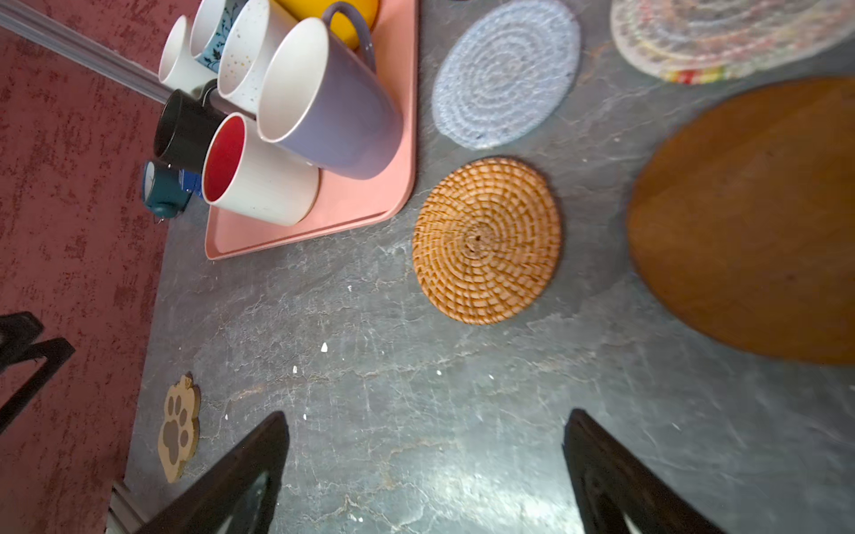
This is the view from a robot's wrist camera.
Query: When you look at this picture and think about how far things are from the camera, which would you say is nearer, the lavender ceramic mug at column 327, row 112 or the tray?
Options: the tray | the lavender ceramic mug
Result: the lavender ceramic mug
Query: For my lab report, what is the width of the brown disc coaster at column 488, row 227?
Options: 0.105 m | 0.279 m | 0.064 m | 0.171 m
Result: 0.105 m
